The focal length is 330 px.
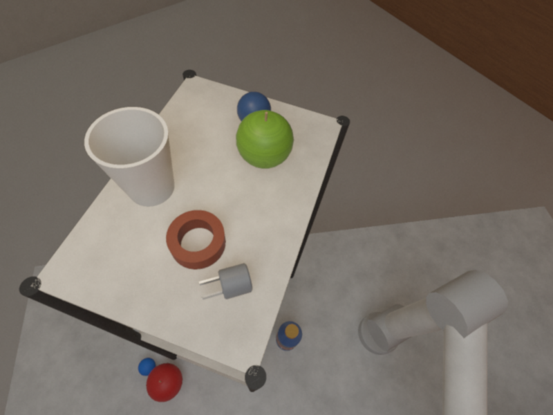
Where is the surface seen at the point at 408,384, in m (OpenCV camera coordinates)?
(0.329, 0.442, 0.821)

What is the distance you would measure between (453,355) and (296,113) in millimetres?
431

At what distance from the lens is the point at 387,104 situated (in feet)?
7.98

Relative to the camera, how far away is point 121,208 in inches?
12.85

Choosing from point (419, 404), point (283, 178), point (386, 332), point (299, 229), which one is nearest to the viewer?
point (299, 229)

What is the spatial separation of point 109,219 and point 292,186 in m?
0.19

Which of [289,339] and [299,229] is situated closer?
[299,229]

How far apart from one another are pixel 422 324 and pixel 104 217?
561 millimetres

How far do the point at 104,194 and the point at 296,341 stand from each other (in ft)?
1.90

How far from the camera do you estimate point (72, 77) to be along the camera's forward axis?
2350 millimetres

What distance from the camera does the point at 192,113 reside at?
39.5 centimetres

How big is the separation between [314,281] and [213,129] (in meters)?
0.65

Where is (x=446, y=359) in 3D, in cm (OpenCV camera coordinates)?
(26.4, 23.6, 51.1)

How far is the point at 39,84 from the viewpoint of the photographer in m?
2.29

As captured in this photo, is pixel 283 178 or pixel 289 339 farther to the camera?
pixel 289 339

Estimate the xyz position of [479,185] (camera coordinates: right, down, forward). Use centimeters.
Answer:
(130.9, -14.0, 211.9)

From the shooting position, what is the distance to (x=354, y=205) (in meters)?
1.98

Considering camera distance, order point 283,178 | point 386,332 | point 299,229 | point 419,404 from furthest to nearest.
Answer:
point 419,404
point 386,332
point 283,178
point 299,229

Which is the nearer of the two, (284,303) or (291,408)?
(291,408)

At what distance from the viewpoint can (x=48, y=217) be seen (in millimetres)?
1807

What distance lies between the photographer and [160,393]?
717 mm

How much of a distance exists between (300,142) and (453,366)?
412 millimetres

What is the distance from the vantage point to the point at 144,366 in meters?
0.77
